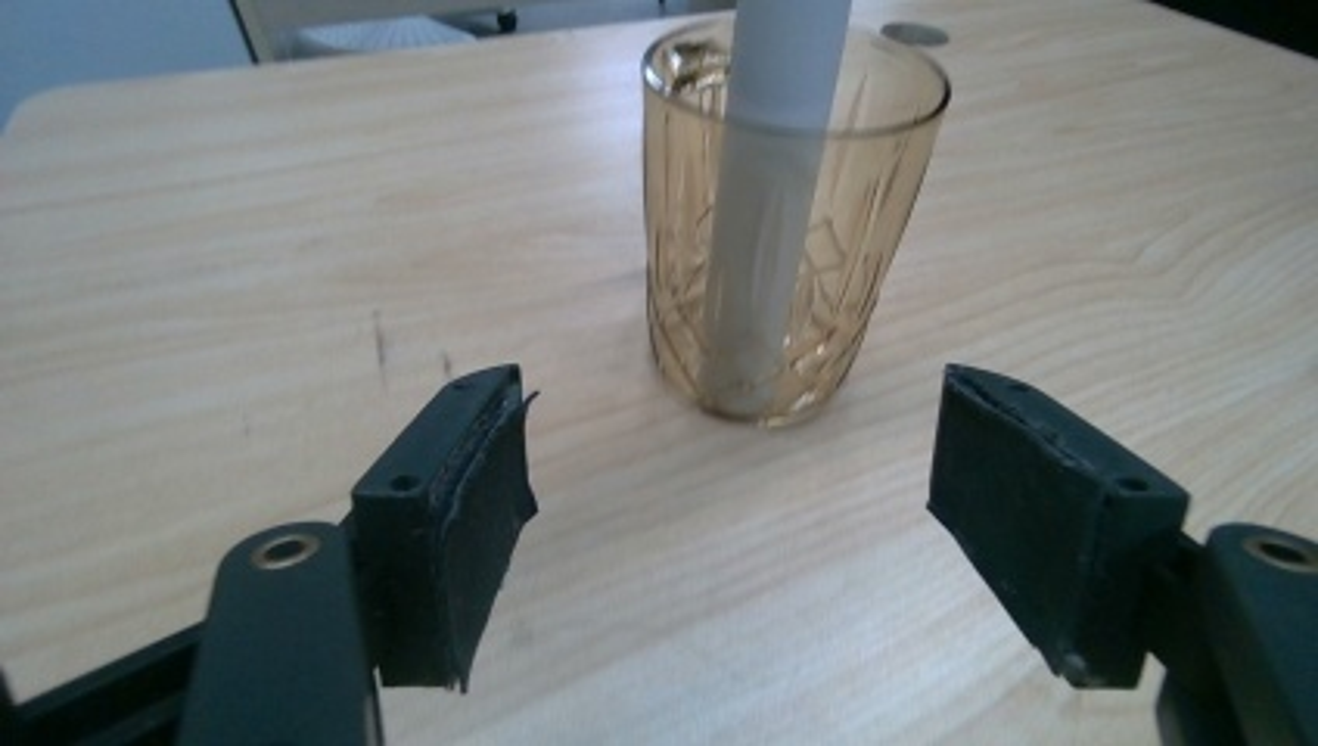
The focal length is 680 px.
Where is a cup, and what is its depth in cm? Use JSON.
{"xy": [753, 343], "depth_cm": 19.9}
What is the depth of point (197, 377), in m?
0.23
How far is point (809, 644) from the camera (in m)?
0.17
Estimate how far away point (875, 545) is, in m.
0.19
